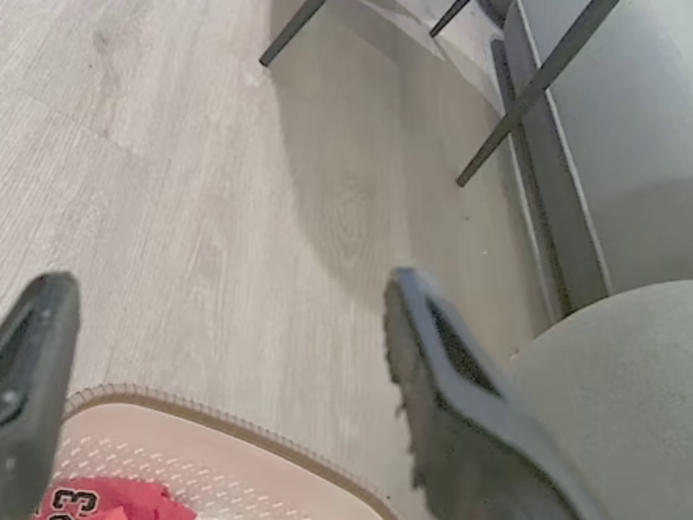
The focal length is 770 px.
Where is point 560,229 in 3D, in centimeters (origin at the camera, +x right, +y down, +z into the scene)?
(33.1, -5.2, 124.2)

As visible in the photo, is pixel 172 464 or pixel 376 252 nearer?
pixel 172 464

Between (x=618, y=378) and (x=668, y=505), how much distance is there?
118 mm

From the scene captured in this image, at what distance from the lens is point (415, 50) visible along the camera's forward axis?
1.458 metres

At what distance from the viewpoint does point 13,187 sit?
0.686m

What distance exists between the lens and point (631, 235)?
112.0 centimetres

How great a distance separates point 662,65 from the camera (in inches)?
49.81

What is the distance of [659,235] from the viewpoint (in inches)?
42.63

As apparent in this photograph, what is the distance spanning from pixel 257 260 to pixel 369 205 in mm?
257

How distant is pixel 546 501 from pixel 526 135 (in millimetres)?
1434

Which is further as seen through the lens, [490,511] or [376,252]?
[376,252]

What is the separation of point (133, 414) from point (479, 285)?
70.7 centimetres

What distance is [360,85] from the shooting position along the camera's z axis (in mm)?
1241

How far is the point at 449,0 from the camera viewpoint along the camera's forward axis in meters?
1.743

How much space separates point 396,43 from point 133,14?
0.608m

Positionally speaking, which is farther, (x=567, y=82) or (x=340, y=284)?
(x=567, y=82)

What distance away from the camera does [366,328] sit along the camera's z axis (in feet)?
2.942

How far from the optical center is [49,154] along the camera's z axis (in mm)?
738

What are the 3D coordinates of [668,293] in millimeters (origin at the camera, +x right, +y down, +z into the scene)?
(286, 27, 724)

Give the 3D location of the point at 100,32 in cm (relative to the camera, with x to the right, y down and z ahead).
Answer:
(-30.3, -28.3, 89.6)

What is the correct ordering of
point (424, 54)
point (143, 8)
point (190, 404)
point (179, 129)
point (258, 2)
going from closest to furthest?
point (190, 404) → point (179, 129) → point (143, 8) → point (258, 2) → point (424, 54)

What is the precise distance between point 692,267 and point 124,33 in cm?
77.5

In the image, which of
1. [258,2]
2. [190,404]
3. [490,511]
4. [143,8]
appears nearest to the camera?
[490,511]
